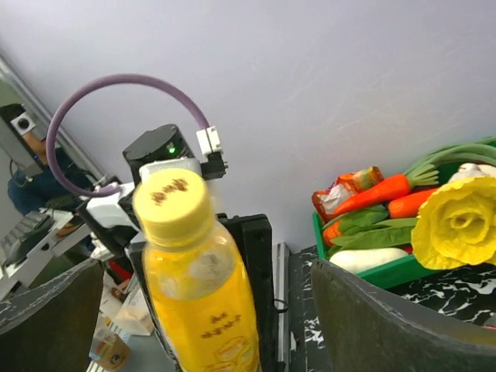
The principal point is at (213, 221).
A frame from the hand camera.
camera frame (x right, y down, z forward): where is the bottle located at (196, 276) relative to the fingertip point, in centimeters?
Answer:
-0.6, 0.5, 0.7
